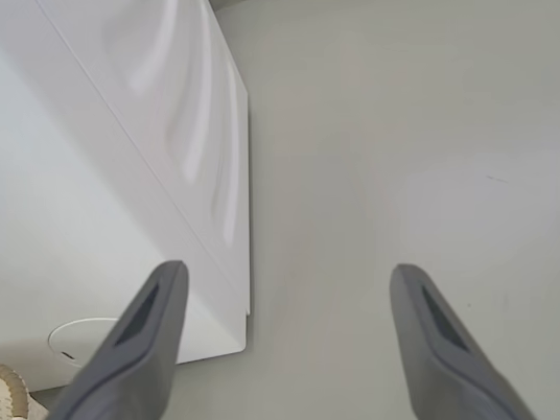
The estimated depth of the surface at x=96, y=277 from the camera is 36.6 cm.
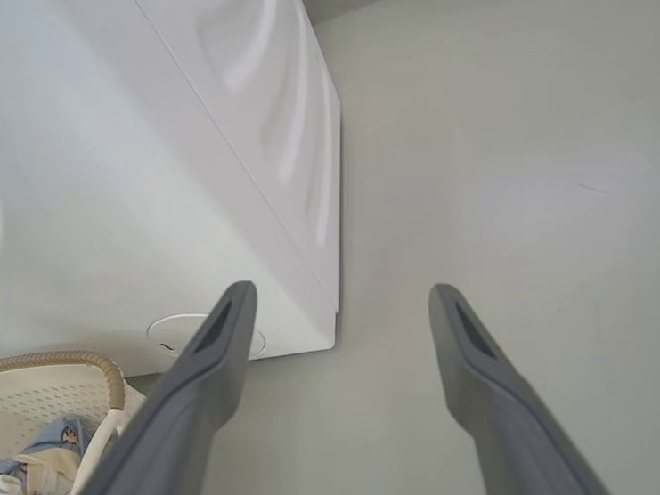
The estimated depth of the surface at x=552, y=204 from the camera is 43.7 cm.
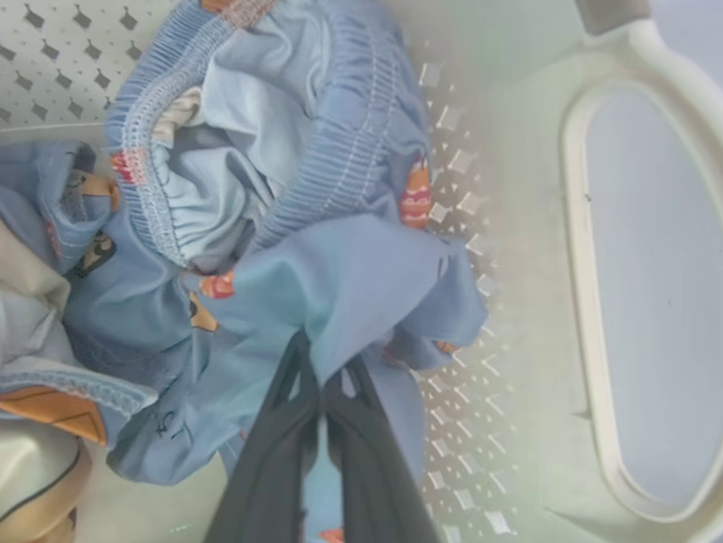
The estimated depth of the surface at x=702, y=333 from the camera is 33.7 cm.
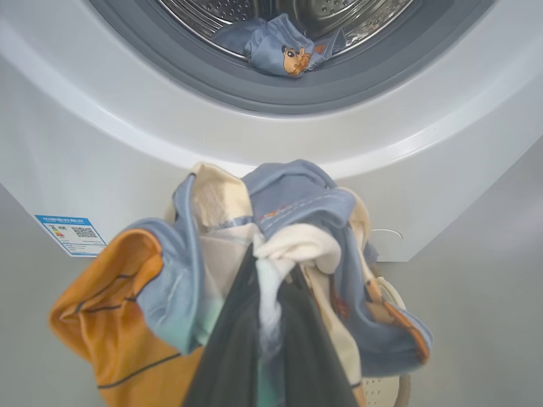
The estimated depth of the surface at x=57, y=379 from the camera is 36.6 cm.
